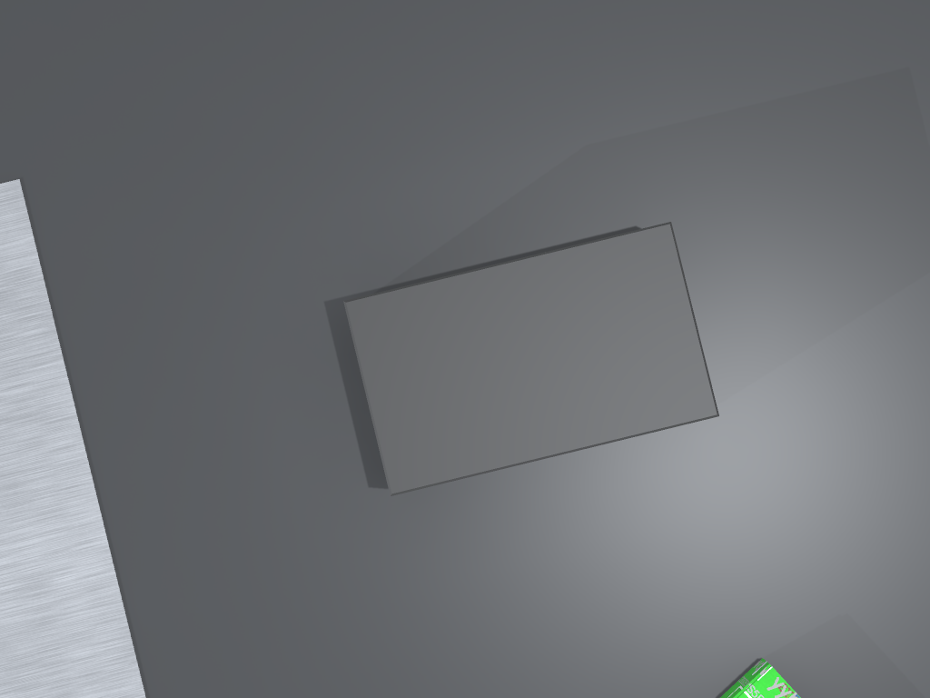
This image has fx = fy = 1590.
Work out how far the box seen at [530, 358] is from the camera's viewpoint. 0.56 metres
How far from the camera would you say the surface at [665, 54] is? 0.61 metres
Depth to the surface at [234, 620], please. 0.60 metres
